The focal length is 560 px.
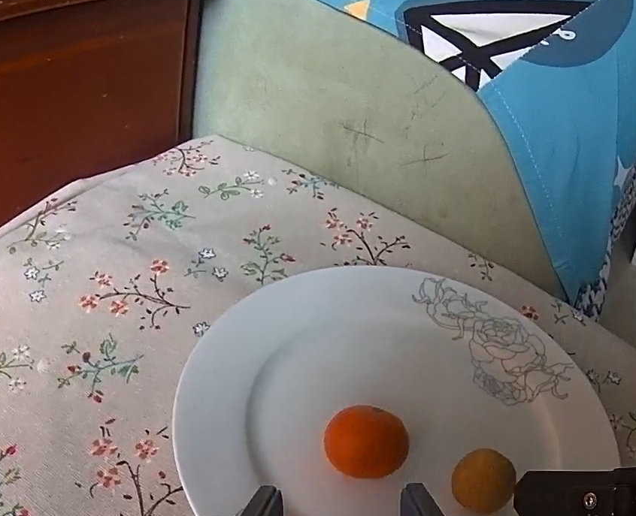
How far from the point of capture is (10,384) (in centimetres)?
23.5

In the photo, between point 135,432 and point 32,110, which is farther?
point 32,110

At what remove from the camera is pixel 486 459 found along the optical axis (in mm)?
202

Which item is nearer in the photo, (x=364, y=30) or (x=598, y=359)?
(x=598, y=359)

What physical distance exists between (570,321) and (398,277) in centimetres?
11.2

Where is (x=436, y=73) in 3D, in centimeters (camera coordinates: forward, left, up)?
(32.7, -7.0, 11.5)

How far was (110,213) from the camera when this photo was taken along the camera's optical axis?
0.344 m

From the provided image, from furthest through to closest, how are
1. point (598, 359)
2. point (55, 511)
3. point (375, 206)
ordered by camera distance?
point (375, 206), point (598, 359), point (55, 511)

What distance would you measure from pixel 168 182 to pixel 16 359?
17.4 centimetres

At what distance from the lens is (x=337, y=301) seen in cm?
29.3

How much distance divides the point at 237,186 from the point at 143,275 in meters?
0.108

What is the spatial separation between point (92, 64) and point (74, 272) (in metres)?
0.142

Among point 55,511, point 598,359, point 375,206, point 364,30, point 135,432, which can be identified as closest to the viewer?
point 55,511

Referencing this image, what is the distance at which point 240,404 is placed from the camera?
0.233m

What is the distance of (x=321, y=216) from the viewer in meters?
0.367

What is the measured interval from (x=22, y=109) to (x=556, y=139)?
12.46 inches

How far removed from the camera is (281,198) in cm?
37.9

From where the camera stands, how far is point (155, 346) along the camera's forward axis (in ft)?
0.879

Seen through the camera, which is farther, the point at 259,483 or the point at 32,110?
the point at 32,110

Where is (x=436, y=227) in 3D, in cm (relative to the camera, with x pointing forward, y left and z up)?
(37.2, -7.9, 2.1)

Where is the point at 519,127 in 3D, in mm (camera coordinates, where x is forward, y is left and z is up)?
(306, -114, 79)

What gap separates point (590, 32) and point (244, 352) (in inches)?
9.76

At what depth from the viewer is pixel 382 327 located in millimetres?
288
